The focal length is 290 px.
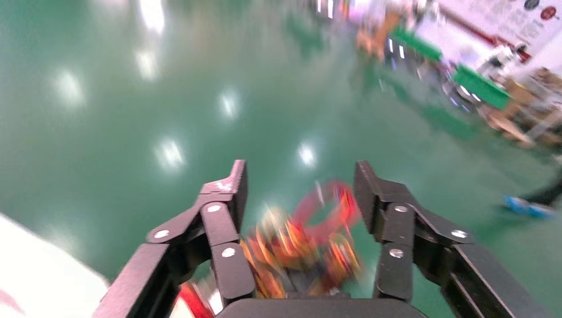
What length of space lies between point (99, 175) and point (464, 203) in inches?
114.32

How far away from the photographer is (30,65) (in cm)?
169.7

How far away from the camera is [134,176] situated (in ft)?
4.884

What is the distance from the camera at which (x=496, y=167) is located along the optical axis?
357.5 cm

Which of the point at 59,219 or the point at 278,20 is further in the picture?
the point at 278,20

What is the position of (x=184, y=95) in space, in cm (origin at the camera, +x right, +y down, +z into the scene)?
(-71.0, -48.0, 208.2)

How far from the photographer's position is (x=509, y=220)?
9.223 ft

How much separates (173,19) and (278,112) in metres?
1.458

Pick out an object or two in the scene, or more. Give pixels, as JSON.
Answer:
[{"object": "blurred wires", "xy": [297, 245]}]

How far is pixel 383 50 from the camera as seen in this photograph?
4.930m

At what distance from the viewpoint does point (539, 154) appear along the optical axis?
4576mm

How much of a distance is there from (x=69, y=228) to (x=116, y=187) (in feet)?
0.889

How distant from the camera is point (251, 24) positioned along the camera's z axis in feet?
11.266

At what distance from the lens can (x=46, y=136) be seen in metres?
1.438

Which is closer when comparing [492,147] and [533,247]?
[533,247]

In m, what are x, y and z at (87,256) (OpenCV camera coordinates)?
(-0.791, 0.383, 1.160)

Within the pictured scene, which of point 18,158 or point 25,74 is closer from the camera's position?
point 18,158

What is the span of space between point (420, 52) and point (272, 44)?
3472 mm
